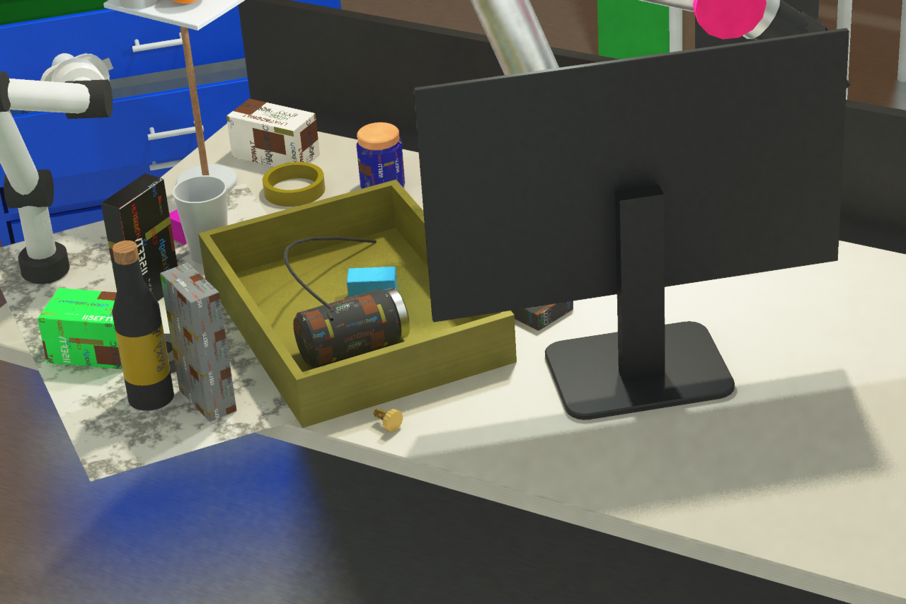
**What's the as-the-crow-flies distance from the bottle at pixel 139,334 to the jar at pixel 351,326 in m?**
0.28 m.

**Point 315,237 to point 543,322, how far in m?**
0.35 m.

**How far are point 626,392 and the box at pixel 198,341 from each other in m?**
0.54 m.

**The jar at pixel 351,326 is less than 4 m from camera, true?**
Yes.

